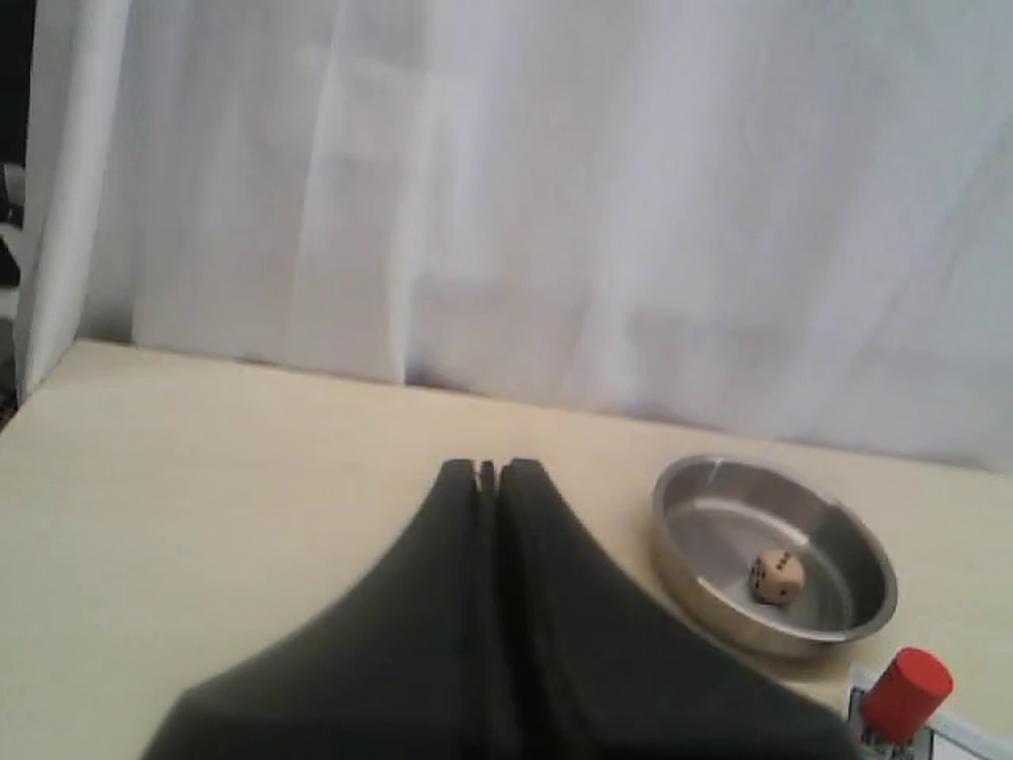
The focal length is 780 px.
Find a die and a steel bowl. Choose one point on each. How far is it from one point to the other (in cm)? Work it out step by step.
Die: pixel (776, 578), depth ≈ 56.3 cm
Steel bowl: pixel (713, 493), depth ≈ 65.4 cm
Offset across the image ≈ 4.8 cm
Depth offset = 65.4 - 56.3 = 9.1 cm
Distance = sqrt(offset across the image^2 + depth offset^2) = sqrt(4.8^2 + 9.1^2) = 10.3 cm
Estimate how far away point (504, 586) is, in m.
0.100
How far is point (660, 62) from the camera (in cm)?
58.6
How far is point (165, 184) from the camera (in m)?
0.624
